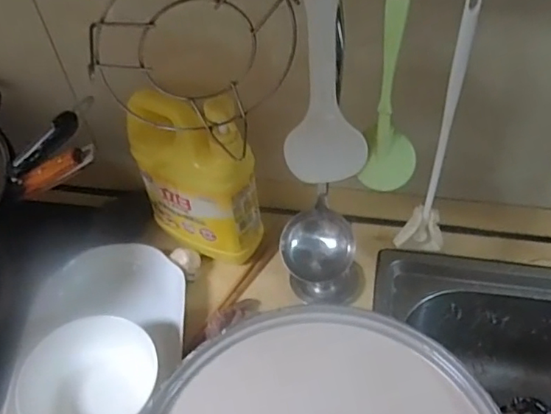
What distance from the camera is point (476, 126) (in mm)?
596

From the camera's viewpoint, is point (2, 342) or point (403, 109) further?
point (2, 342)

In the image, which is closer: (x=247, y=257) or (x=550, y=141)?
(x=550, y=141)

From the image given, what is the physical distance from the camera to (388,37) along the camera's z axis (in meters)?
0.374

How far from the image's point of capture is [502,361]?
770 millimetres

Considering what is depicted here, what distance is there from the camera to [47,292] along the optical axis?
2.217 ft

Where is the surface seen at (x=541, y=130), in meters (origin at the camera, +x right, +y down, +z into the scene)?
(0.297, -0.084, 0.596)

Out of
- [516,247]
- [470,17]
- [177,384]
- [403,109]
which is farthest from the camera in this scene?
[516,247]

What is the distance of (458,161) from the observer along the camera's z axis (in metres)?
0.630

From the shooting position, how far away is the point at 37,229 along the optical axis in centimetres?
75.4

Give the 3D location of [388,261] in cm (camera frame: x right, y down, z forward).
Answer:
(14.6, 7.0, 69.1)

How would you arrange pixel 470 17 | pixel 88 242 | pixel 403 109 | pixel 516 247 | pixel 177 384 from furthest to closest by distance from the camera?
pixel 88 242, pixel 516 247, pixel 403 109, pixel 177 384, pixel 470 17

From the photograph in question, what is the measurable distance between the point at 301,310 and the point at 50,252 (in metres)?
0.398

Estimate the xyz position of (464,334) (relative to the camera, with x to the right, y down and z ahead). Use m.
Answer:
(0.271, 0.183, 0.758)

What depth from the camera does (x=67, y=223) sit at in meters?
0.768

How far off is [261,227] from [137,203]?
0.649ft

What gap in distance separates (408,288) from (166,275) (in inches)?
12.57

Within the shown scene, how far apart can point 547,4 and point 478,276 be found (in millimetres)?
343

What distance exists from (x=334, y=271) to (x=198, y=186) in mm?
193

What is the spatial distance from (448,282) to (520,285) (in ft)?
0.302

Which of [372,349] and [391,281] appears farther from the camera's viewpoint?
[391,281]

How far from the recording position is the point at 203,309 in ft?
2.213

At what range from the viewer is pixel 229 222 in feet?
2.112
